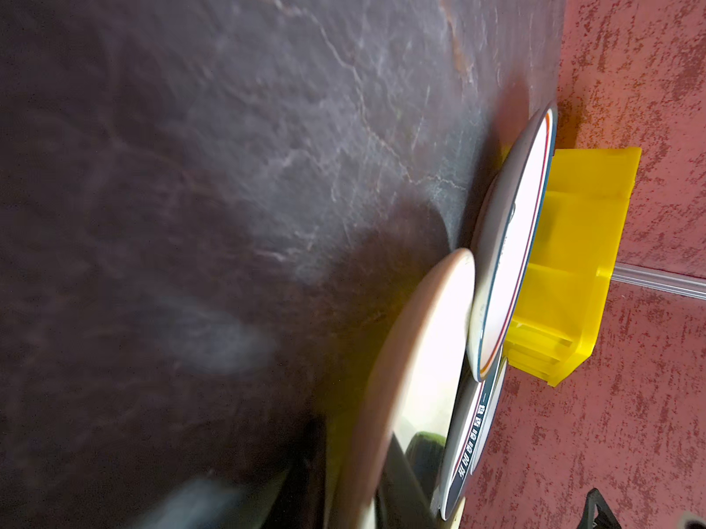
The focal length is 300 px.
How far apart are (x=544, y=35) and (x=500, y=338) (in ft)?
0.817

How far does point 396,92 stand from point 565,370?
474 millimetres

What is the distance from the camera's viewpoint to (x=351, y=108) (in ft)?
0.249

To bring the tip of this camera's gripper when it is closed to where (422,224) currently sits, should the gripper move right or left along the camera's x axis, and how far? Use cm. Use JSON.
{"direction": "right", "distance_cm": 3.2}

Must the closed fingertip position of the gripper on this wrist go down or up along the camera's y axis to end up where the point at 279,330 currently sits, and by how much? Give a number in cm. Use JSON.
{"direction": "up", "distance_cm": 3.5}

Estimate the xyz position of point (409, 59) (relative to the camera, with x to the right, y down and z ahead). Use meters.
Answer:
(0.017, -0.060, 0.092)

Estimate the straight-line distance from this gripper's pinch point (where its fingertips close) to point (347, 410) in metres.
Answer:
0.017

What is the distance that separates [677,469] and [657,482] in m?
0.045

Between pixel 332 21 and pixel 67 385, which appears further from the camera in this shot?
pixel 332 21

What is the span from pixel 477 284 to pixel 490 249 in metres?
0.019

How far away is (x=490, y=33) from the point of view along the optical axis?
14.5cm

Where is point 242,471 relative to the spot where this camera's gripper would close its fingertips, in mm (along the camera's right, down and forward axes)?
(-25, -3, -21)

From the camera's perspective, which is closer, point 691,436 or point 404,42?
point 404,42

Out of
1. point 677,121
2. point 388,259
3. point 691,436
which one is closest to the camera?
point 388,259

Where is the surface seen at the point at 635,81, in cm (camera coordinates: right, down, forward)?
(34.6, -21.0, 36.8)

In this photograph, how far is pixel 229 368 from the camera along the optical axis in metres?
0.063

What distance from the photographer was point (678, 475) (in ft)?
1.950

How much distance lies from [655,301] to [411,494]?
0.941 meters

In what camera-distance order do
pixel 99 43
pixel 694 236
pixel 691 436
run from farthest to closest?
pixel 691 436, pixel 694 236, pixel 99 43

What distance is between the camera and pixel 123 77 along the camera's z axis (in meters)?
0.038

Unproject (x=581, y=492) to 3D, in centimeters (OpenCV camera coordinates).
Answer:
(48.9, 45.5, 64.4)

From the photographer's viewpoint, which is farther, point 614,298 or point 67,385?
point 614,298

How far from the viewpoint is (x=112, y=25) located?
37mm

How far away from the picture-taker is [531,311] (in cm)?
34.4

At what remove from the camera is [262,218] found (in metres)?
0.061

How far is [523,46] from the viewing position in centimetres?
20.1

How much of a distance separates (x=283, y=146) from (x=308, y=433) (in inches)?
2.84
